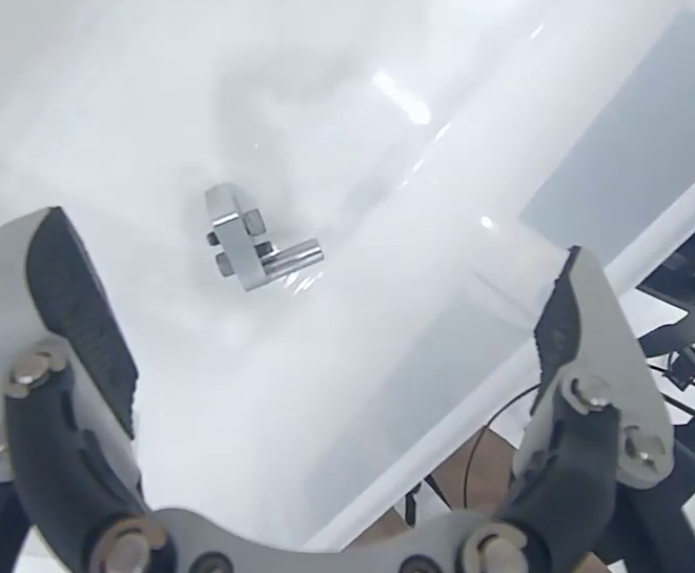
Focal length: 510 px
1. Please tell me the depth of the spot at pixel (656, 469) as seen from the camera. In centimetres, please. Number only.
8.6
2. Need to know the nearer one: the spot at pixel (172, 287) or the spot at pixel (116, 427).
spot at pixel (116, 427)
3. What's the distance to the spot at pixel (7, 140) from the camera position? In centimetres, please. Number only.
15.0
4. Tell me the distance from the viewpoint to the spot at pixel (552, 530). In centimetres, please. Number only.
7.3
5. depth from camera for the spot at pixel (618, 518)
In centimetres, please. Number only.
8.6
